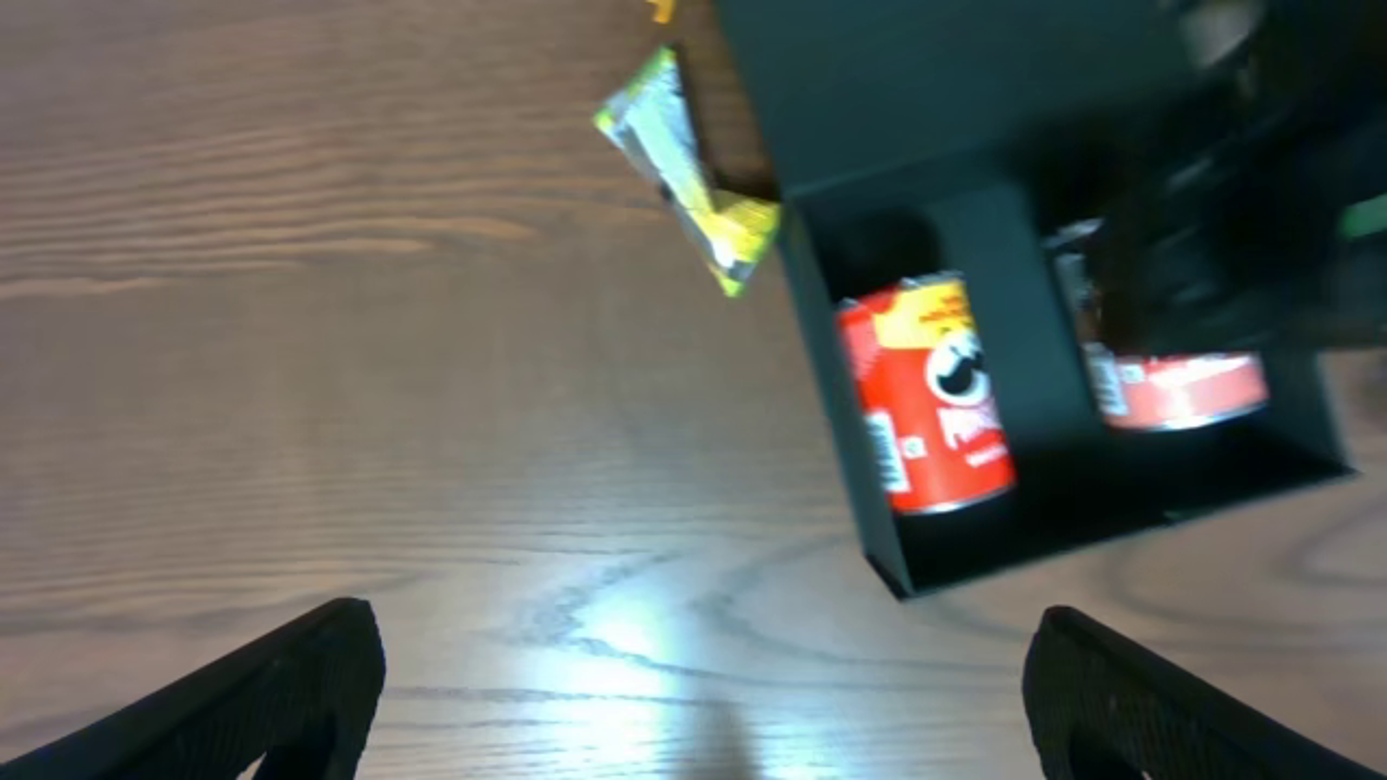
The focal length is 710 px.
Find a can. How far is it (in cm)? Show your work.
Position in the image: (922, 378)
Opposite edges: (897, 287), (956, 509)
Apparent span = √((956 - 897)² + (509 - 287)²) = 230 px
Physical span ≈ 10.1 cm
Distance = focal length · physical span / apparent span = 710 · 10.1 / 230 = 31.2 cm
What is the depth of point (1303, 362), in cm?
29.7
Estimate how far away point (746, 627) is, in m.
0.382
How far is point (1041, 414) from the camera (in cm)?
37.3
